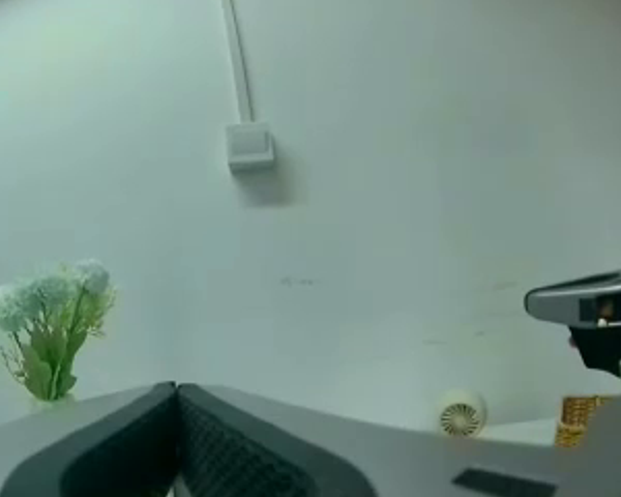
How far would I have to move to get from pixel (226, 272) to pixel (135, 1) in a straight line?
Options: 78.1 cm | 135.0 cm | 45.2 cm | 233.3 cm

78.1 cm

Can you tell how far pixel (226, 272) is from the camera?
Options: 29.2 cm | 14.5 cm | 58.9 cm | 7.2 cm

58.9 cm

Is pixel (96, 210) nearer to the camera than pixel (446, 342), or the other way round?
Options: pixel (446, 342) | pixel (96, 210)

pixel (96, 210)

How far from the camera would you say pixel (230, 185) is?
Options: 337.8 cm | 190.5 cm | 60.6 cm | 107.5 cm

60.6 cm

